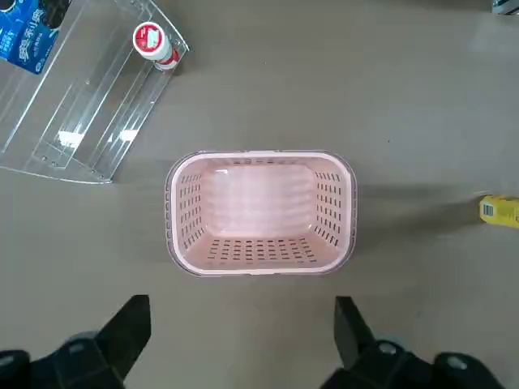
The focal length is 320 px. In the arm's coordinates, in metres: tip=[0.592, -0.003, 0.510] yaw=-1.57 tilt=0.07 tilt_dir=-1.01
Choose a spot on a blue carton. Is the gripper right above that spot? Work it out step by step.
Blue carton: pixel (29, 22)
Where the gripper would land: (247, 201)
Gap right in the picture: about -0.260 m
Gap up in the picture: about 0.246 m
Picture right, in the arm's axes = (cos(yaw), sin(yaw)) = (cos(-1.57), sin(-1.57)) = (0.001, -1.000)
Picture up, in the arm's axes = (-sin(yaw), cos(yaw)) = (1.000, 0.001)
Move = gap right * picture right + gap up * picture up = -0.260 * (0.001, -1.000) + 0.246 * (1.000, 0.001) = (0.246, 0.260) m
Goal = tip + move = (0.592, -0.003) + (0.246, 0.260) = (0.838, 0.257) m
Distance to move = sqrt(0.246^2 + 0.260^2) = 0.358 m
Lined up (within 0.02 m)? 0.358 >= 0.02, so no
